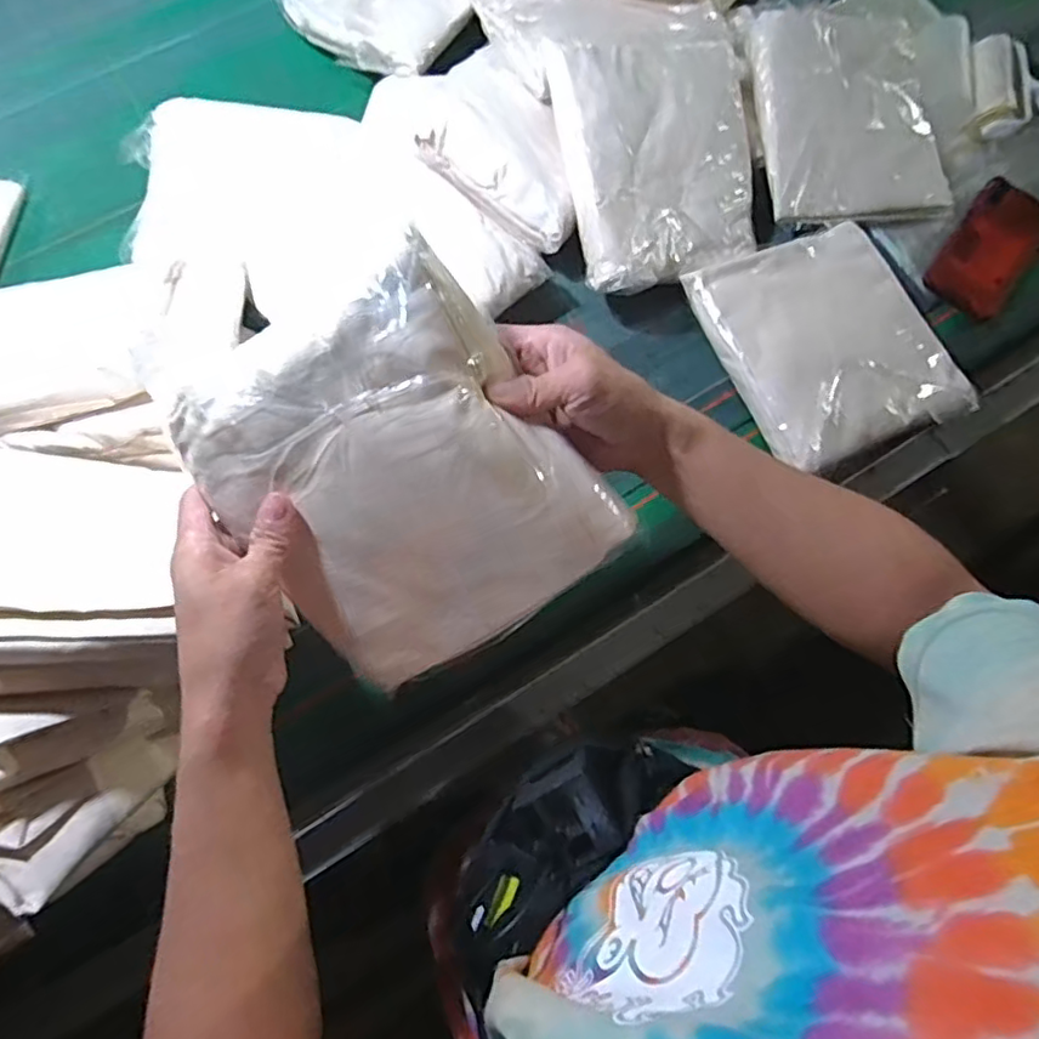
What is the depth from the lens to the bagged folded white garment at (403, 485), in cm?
40.2
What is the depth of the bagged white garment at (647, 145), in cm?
65.4
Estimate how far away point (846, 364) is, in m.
0.616
